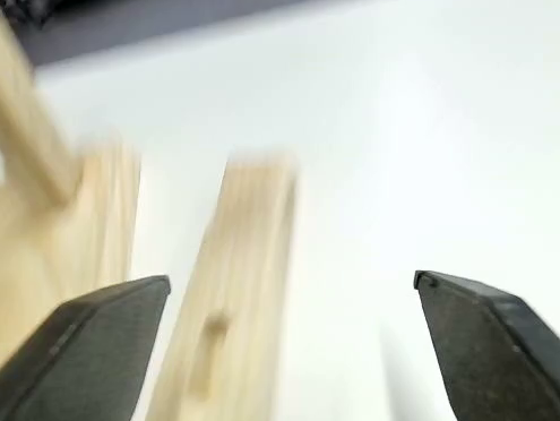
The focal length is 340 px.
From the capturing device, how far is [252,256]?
0.515 feet

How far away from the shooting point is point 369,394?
0.387 ft

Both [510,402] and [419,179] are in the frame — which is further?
[419,179]

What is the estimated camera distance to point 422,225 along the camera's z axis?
0.517 ft

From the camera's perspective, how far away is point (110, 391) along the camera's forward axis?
7.1 cm

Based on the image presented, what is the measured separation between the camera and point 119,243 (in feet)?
0.688

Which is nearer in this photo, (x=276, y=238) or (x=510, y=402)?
(x=510, y=402)

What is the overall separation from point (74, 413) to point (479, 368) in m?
0.078

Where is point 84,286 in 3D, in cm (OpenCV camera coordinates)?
(-10.4, 4.1, 18.9)

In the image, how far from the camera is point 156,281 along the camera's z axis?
0.099 m

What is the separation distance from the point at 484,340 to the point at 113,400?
7.8 cm

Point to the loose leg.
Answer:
(223, 363)

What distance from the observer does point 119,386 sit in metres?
0.075

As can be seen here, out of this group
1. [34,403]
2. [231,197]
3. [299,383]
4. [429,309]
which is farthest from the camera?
[231,197]

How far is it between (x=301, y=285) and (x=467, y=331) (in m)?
0.093

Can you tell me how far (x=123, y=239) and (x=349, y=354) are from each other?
151 mm

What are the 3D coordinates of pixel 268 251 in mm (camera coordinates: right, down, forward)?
(-5, 19, 156)

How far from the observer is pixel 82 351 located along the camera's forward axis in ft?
0.206
